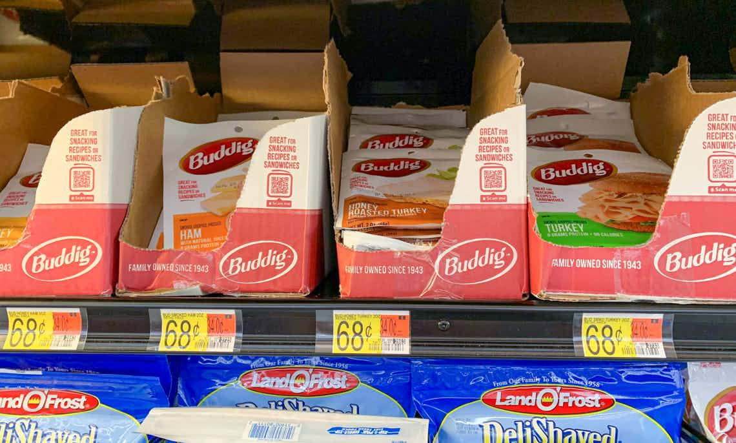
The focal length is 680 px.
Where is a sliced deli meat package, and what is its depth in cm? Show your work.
Pixel: (596, 195)
Edge pixels: (529, 191), (664, 199)
Apparent span = sqrt((664 - 529)^2 + (199 - 191)^2) = 135 px
Physical span: about 10.6 cm
Distance from the camera = focal length * physical span / apparent span = 680 * 10.6 / 135 = 53.4 cm
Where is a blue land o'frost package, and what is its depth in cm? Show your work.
Pixel: (298, 385)
Edge pixels: (179, 380), (408, 387)
Apparent span = sqrt((408 - 179)^2 + (387 - 380)^2) = 229 px
Physical span: about 20.2 cm
Distance from the camera = focal length * physical span / apparent span = 680 * 20.2 / 229 = 60.0 cm
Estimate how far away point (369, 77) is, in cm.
76.6
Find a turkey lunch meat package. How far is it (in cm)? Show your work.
Pixel: (277, 425)
Edge pixels: (143, 423), (425, 430)
Apparent span = sqrt((425 - 143)^2 + (430 - 423)^2) = 282 px
Physical span: about 23.3 cm
Distance from the camera = focal length * physical span / apparent span = 680 * 23.3 / 282 = 56.2 cm
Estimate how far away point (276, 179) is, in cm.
50.2
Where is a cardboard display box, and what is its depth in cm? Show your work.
Pixel: (467, 207)
Edge pixels: (422, 298), (517, 57)
Apparent span = sqrt((517 - 422)^2 + (298 - 57)^2) = 259 px
Physical span: about 18.5 cm
Distance from the camera = focal length * physical span / apparent span = 680 * 18.5 / 259 = 48.6 cm
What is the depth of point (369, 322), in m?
0.492
